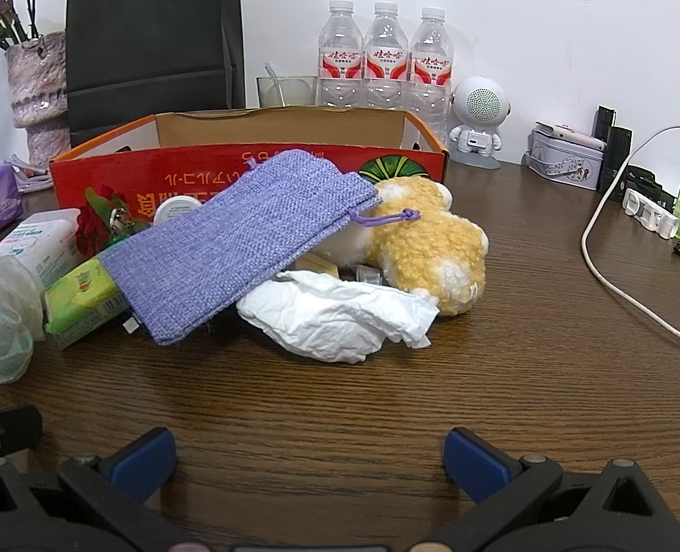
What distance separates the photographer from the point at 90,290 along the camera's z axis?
0.190 metres

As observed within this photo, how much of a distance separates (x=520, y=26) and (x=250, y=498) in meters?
0.666

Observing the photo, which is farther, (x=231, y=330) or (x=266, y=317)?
(x=231, y=330)

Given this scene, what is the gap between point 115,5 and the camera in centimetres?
40.9

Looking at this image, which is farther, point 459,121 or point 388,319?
point 459,121

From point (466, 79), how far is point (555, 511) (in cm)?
57.1

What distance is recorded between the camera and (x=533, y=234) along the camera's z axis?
346 mm

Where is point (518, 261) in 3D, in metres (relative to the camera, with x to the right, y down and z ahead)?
(0.136, -0.014, 0.294)

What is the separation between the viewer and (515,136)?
1.928ft

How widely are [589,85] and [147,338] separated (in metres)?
0.696

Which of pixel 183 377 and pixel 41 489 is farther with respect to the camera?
pixel 183 377

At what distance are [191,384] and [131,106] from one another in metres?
0.471

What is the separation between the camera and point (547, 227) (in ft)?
1.203

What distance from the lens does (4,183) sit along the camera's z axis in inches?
12.96

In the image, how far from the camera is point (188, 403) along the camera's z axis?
16.2 centimetres

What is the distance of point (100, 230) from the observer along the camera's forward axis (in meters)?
0.252

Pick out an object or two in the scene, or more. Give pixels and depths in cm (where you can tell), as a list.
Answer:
- red cardboard box (209, 172): 28.0 cm
- black bag (148, 30): 43.1 cm
- yellow plush toy (431, 246): 19.9 cm
- green packet (79, 297): 18.7 cm
- purple cloth pouch (239, 241): 19.3 cm
- white cable (623, 294)

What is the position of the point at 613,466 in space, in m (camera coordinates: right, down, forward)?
(0.065, 0.041, 0.073)
